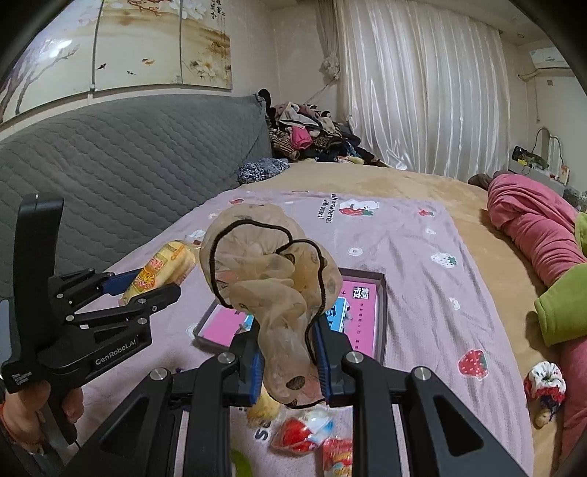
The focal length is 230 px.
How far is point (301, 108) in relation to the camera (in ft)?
5.82

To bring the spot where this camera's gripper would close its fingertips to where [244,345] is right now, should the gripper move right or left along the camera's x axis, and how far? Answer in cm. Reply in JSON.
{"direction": "left", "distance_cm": 2.0}

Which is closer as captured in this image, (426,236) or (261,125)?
(426,236)

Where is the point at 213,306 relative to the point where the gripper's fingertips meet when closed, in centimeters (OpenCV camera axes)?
(-14.7, 5.8, 27.0)

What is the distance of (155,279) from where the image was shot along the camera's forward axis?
0.18 metres

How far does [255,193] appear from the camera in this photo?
95.4 cm

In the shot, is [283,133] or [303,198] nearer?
[303,198]

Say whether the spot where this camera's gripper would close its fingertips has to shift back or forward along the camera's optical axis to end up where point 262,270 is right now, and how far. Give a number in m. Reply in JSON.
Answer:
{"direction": "back", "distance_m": 0.031}

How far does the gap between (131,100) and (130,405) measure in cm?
109.9

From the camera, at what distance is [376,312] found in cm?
38.2

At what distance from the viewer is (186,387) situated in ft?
0.20

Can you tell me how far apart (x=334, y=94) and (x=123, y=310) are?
2758 mm

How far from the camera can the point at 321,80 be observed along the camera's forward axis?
78.60 inches

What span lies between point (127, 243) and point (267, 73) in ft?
7.61

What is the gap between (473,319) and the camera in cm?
32.1

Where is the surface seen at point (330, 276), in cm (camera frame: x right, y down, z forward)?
(1.8, 0.9, 10.5)

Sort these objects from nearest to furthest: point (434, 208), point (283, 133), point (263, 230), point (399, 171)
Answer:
point (263, 230) → point (434, 208) → point (399, 171) → point (283, 133)

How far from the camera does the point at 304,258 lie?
0.10 meters

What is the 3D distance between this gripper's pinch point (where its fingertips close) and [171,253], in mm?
137

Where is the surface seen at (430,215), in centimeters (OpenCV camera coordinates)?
(49.7, -14.7, 69.1)

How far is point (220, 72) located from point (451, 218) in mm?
1759

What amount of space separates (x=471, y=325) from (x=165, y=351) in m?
0.57

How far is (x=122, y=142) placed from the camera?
573 mm

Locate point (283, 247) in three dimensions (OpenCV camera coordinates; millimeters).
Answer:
(-4, -4, 106)

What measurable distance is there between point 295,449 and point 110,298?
0.54 m

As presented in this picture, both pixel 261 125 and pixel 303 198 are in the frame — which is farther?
pixel 261 125

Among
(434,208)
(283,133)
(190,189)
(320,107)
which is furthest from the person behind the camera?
(320,107)
